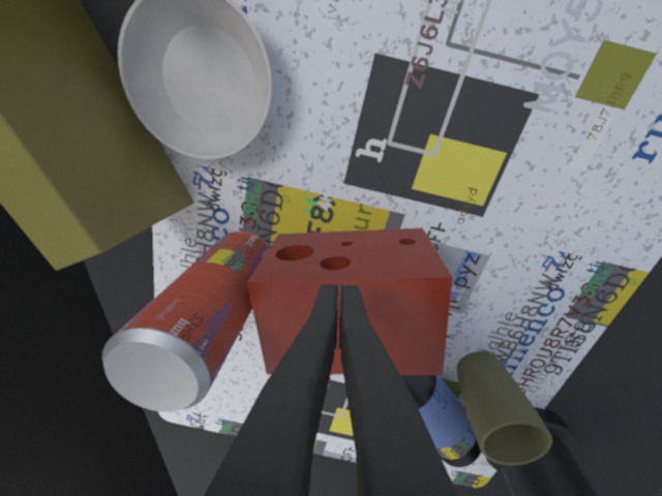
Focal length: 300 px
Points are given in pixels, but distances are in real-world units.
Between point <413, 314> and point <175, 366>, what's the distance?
~13 cm

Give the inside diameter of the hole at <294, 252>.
~3 cm

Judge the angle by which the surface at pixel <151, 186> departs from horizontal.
~90°

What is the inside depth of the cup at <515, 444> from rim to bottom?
~7 cm

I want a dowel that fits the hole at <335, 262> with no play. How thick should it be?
~2 cm

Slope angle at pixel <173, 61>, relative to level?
~0°

